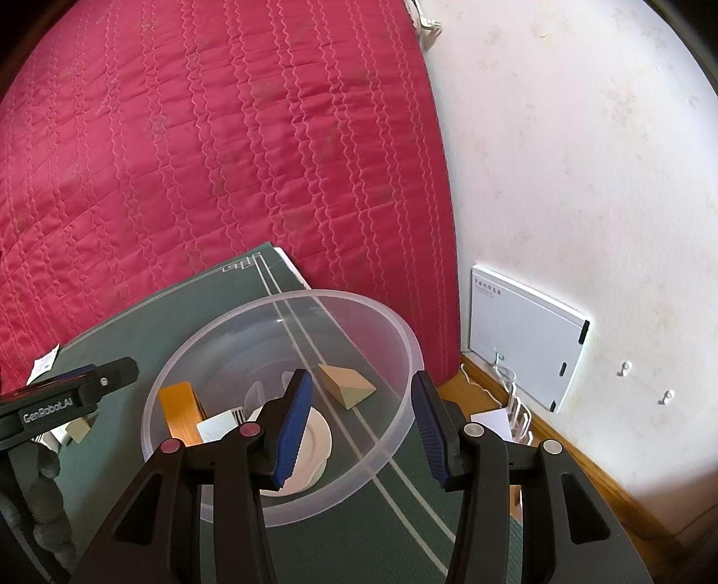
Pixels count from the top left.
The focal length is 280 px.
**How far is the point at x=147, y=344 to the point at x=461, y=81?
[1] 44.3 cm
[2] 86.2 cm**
2

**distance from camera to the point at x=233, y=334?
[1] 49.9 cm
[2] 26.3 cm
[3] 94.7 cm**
2

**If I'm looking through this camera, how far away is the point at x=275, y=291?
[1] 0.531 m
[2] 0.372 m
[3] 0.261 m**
2

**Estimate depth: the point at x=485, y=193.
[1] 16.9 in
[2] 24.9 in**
2

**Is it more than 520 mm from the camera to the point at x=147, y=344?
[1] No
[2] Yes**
1

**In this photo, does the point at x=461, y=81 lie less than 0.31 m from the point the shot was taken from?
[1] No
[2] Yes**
1

